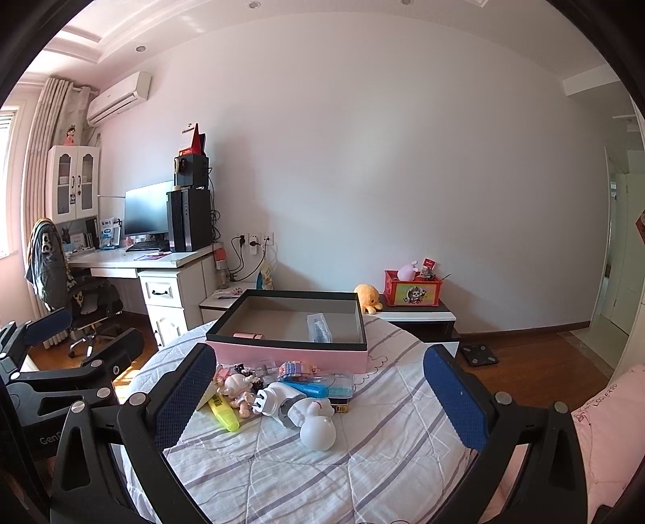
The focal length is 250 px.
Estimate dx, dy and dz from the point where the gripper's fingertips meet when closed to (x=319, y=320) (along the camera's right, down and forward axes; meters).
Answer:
(0.002, 0.044, 0.321)

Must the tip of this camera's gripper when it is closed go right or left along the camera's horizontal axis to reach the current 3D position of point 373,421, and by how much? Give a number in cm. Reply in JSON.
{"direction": "right", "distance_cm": 7.4}

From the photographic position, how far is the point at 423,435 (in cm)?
24.9

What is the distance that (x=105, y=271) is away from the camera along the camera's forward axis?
114.9cm

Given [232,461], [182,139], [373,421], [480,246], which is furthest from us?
[480,246]

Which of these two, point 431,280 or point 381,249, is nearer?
point 431,280

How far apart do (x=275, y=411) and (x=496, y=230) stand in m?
1.841

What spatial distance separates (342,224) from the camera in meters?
1.528

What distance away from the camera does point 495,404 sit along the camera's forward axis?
6.1cm

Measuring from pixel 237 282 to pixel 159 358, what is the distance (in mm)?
1250

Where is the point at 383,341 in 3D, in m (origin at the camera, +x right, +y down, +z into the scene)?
(0.136, 0.133, 0.485)

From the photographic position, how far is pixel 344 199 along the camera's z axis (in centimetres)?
148.7

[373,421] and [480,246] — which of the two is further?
[480,246]

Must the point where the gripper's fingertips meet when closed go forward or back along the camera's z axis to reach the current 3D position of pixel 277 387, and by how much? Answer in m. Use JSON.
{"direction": "forward", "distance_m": 0.171}

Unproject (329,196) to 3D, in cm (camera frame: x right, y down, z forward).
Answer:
(7.6, -49.4, 148.9)

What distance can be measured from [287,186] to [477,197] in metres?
1.292

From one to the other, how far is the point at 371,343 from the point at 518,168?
187.6cm

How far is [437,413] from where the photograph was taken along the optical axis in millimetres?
282

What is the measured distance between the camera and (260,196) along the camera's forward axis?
151.8 cm

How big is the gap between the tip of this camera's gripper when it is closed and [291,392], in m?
0.197

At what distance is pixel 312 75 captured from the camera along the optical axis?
4.167 ft

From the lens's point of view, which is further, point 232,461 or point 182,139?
point 182,139

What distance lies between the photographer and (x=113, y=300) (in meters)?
1.382

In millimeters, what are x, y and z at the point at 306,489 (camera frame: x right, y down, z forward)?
(-12, 223, 188)

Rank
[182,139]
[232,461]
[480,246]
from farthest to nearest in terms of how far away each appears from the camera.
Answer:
1. [480,246]
2. [182,139]
3. [232,461]

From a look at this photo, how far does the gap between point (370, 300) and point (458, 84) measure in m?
1.691

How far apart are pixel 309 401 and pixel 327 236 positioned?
1341 mm
